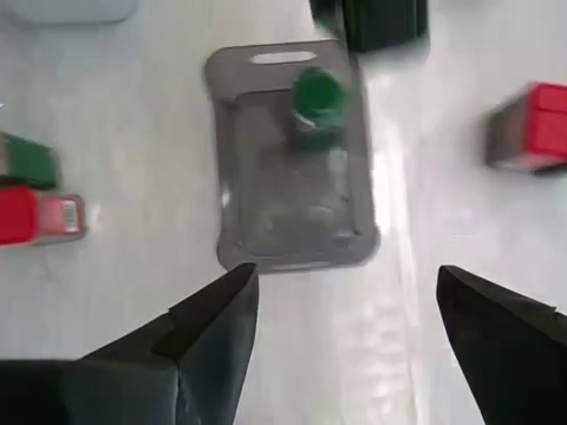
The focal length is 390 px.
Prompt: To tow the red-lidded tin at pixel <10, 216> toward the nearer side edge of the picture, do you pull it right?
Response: no

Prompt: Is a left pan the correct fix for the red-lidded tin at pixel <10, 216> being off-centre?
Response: yes

